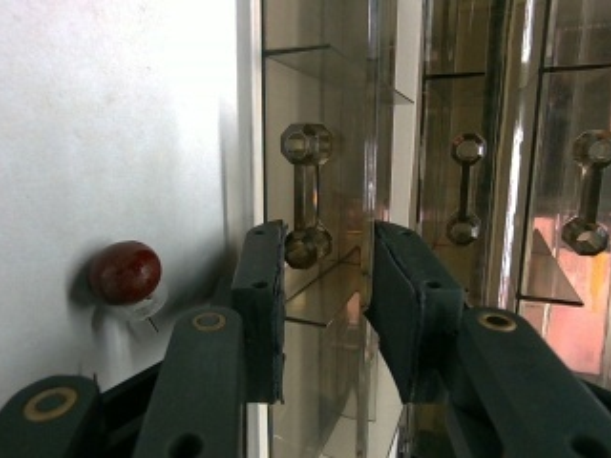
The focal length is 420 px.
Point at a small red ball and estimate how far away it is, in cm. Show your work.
Position in the image: (125, 271)
Edge pixels: (88, 272), (161, 272)
Apparent size = 161 − 88 = 73 px
Real size ≈ 1.1 cm
Distance from the camera = focal length × real size / apparent size = 420 × 1.1 / 73 = 6.3 cm
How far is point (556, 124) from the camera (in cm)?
12.3
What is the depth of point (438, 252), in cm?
13.7
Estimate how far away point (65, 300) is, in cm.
6.4
